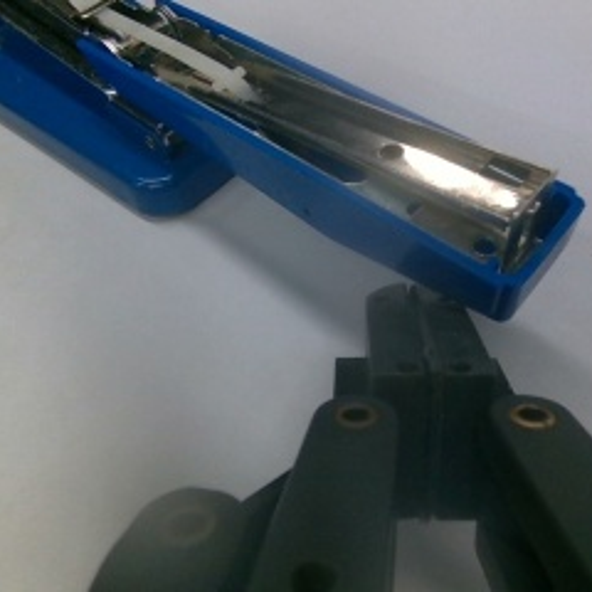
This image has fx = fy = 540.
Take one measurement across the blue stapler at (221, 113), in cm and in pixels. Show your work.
Real size ~ 4.5 cm
Endpoints: (177, 214), (254, 40)
Size in pixels = sqrt((254 - 177)**2 + (214 - 40)**2) = 190 px
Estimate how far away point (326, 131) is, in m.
0.100
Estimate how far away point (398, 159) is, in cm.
9.4
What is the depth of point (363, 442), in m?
0.064
